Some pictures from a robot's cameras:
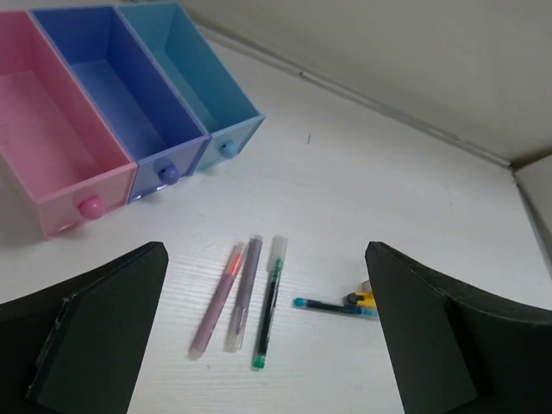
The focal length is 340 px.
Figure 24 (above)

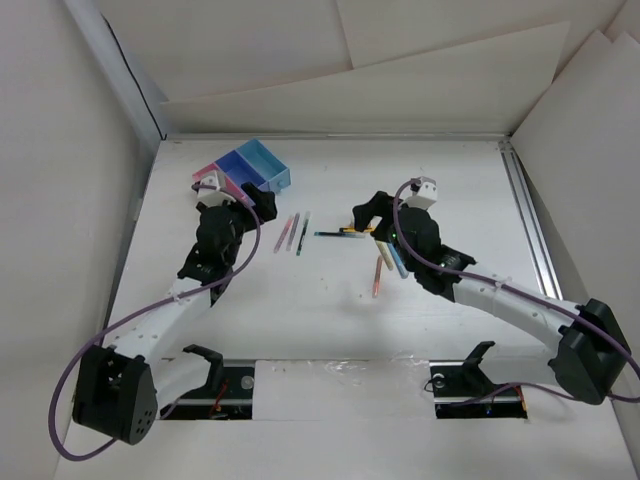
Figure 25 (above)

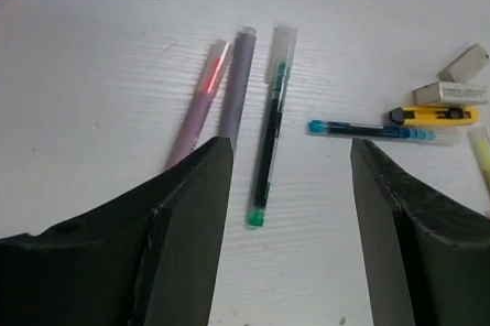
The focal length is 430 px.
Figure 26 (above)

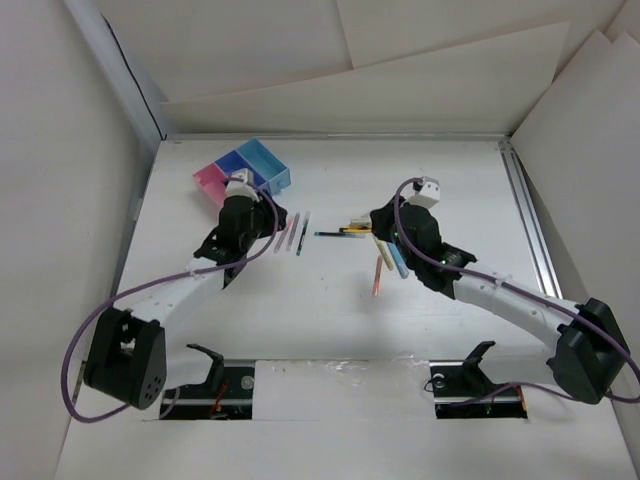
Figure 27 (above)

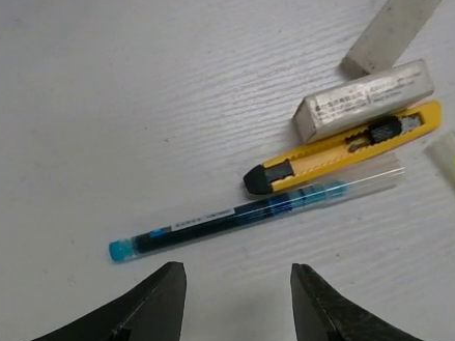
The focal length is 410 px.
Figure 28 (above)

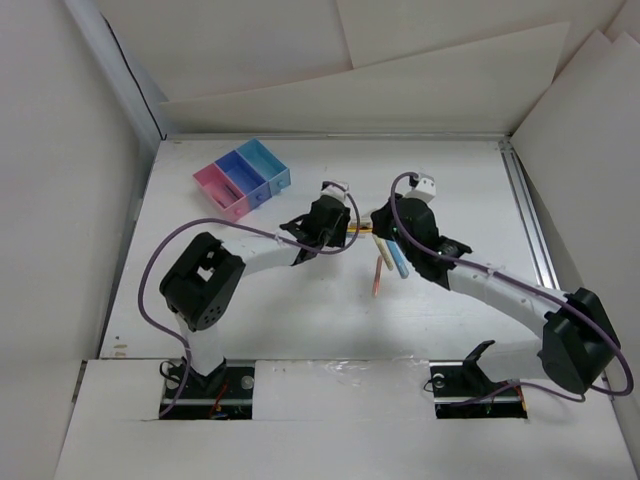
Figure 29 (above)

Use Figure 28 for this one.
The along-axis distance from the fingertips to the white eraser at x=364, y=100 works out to sixty-six millimetres.
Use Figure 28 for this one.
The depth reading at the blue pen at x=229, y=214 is one hundred eighty-five millimetres.
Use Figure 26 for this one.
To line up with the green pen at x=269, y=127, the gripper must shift left.
